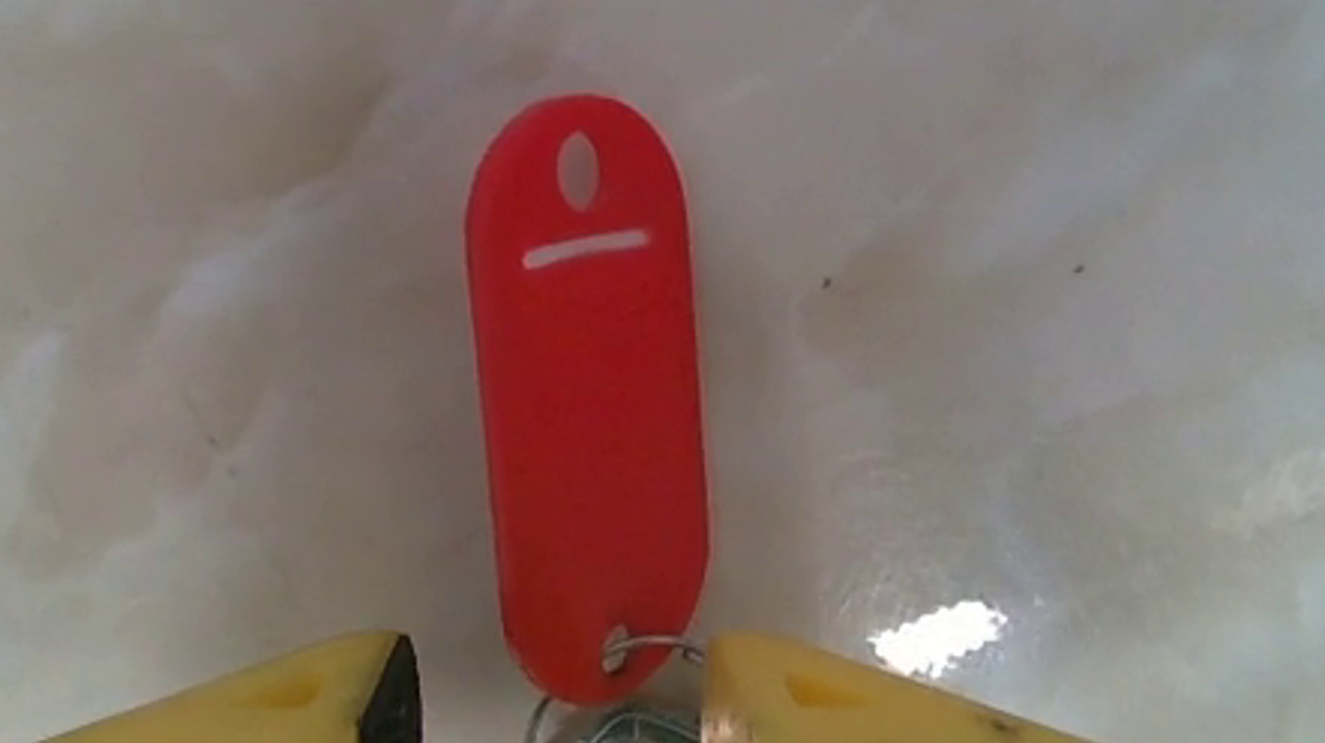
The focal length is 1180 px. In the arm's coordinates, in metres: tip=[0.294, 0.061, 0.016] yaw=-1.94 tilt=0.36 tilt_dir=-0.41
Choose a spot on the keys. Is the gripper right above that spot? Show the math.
Keys: pixel (589, 384)
Where the gripper would land: (558, 670)
Error right in the picture ≈ 0.002 m
Error up in the picture ≈ 0.024 m
Picture right, in the arm's axes = (cos(yaw), sin(yaw)) = (cos(-1.94), sin(-1.94)) = (-0.361, -0.933)
Picture up, in the arm's axes = (-sin(yaw), cos(yaw)) = (0.933, -0.361)
Move = error right * picture right + error up * picture up = 0.002 * (-0.361, -0.933) + 0.024 * (0.933, -0.361) = (0.022, -0.011) m
Target = tip + move = (0.294, 0.061) + (0.022, -0.011) = (0.316, 0.050) m
Distance to move = sqrt(0.022^2 + (-0.011)^2) = 0.025 m
Lined up (within 0.02 m)? 0.025 >= 0.02, so no
